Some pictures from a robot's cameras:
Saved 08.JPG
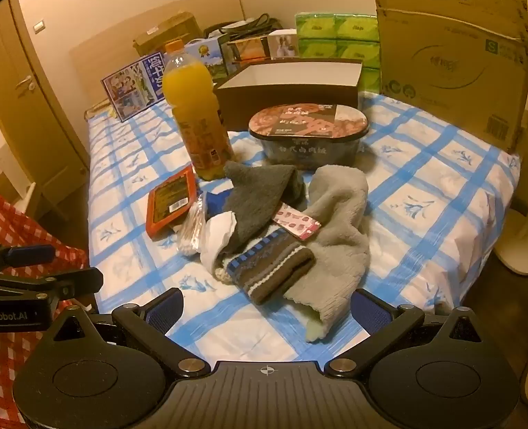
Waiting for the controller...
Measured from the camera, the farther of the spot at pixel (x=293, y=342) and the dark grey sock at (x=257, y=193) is the dark grey sock at (x=257, y=193).
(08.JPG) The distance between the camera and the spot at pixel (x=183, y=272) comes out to 14 inches.
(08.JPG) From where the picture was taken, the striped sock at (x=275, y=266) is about 12 inches away.
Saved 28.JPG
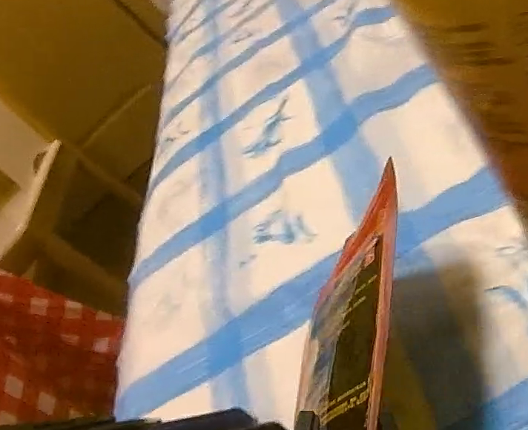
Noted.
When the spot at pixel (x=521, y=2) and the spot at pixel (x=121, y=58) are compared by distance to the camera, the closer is the spot at pixel (x=521, y=2).
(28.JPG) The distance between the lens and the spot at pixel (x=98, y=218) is 65 inches.
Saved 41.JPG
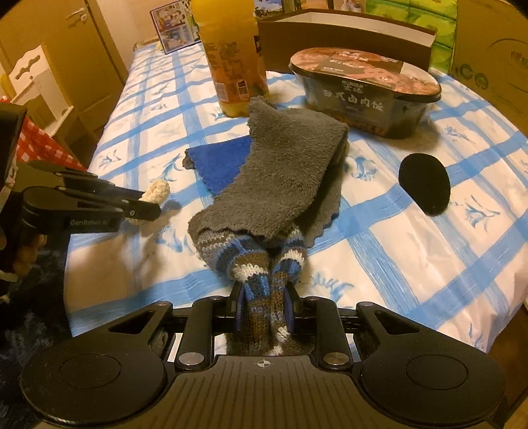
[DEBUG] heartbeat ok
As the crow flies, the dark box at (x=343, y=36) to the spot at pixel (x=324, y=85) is 6 inches.
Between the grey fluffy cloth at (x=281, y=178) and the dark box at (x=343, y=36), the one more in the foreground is the grey fluffy cloth.
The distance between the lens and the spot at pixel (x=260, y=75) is 13 inches.
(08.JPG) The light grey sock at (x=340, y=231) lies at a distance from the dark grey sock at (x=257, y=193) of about 5 inches.
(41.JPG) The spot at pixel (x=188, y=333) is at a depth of 3 inches.
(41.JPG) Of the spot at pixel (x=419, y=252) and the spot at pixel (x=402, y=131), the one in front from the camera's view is the spot at pixel (x=419, y=252).
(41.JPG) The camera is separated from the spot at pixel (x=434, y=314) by 7 inches.
